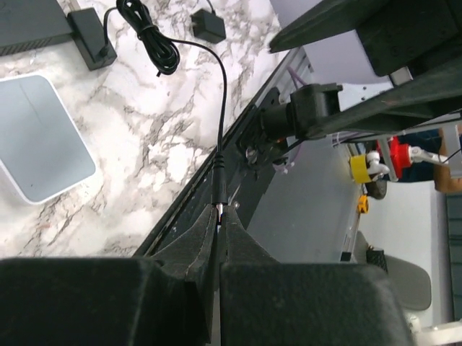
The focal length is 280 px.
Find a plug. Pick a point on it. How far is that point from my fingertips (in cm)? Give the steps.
Where the fingertips would meet: pixel (220, 212), depth ≈ 14.9 cm
Plug: pixel (98, 54), depth ≈ 28.6 cm
Forward = object depth − fingertip depth = 28.6 − 14.9 = 13.7 cm
Right of the fingertips ≈ -13.1 cm
Down from the fingertips ≈ -14.4 cm
Distance = √(forward² + right² + down²) = √(13.7² + (-13.1)² + (-14.4)²) = 23.8 cm
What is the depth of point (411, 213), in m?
2.51
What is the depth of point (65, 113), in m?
0.26
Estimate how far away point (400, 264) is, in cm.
218.5
